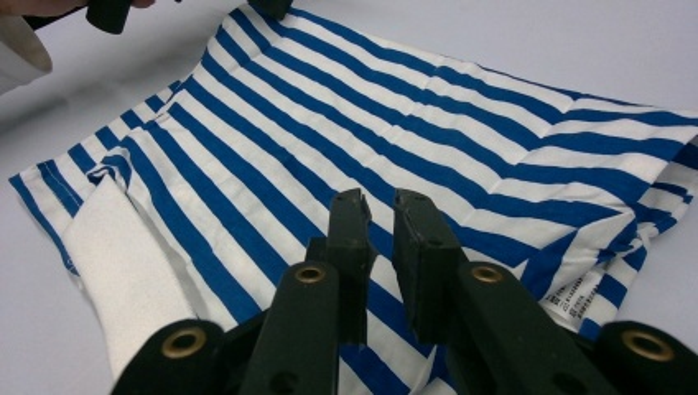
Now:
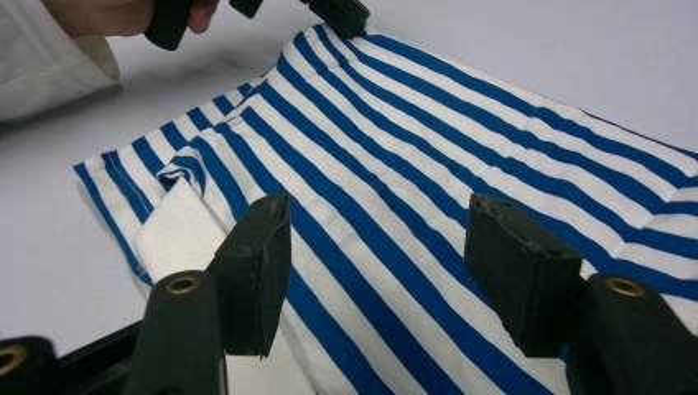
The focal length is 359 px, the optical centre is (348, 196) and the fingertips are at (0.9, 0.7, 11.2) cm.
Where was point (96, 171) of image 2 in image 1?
[32, 181]
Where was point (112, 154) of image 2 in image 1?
[49, 164]
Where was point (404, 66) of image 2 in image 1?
[322, 41]
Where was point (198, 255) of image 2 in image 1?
[116, 241]
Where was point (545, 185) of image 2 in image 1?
[437, 136]
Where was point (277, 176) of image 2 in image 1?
[197, 162]
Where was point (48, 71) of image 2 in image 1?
out of view
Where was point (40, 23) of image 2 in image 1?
out of view
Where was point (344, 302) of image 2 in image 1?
[246, 264]
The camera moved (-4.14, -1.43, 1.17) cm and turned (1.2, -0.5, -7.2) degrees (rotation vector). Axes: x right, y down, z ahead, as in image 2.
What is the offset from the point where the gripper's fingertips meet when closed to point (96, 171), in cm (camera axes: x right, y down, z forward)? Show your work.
Match in image 1: (32, 181)
Lens distortion: small
Without the rotation = (32, 181) rotated by (-1.2, 0.5, 7.2) degrees = (42, 150)
Disparity in x = 42 - 96 = -54 px
Pixels from centre = 42 - 348 = -306 px
Depth = (focal length * move right - pixels from centre * move ahead) / disparity = (359 * (-4.14) - (-306) * 1.17) / (-54) = (-1486.26 - (-358.02)) / (-54) = -1128.24 / (-54) = 20.9 cm
Right of the camera = (x - centre x) * depth / focal length = (96 - 348) * 20.9 / 359 = -14.7 cm
Down from the camera = (y - centre y) * depth / focal length = (171 - 196) * 20.9 / 359 = -1.5 cm
Offset = (right, down, depth) - fingertips = (-14.7, -1.5, 20.9) - (0.9, 0.7, 11.2) = (-15.6, -2.2, 9.7) cm
Is that point where the fingertips would close? no
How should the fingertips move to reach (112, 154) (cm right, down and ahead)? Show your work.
Match in image 1: (49, 164)
Lens distortion: small
Without the rotation = (49, 164) rotated by (-1.2, 0.5, 7.2) degrees = (61, 135)
Disparity in x = 61 - 112 = -51 px
Pixels from centre = 61 - 348 = -287 px
Depth = (focal length * move right - pixels from centre * move ahead) / disparity = (359 * (-4.14) - (-287) * 1.17) / (-51) = (-1486.26 - (-335.79)) / (-51) = -1150.47 / (-51) = 22.6 cm
Right of the camera = (x - centre x) * depth / focal length = (112 - 348) * 22.6 / 359 = -14.9 cm
Down from the camera = (y - centre y) * depth / focal length = (154 - 196) * 22.6 / 359 = -2.6 cm
Offset = (right, down, depth) - fingertips = (-14.9, -2.6, 22.6) - (0.9, 0.7, 11.2) = (-15.8, -3.3, 11.4) cm
Is that point where the fingertips would close? no
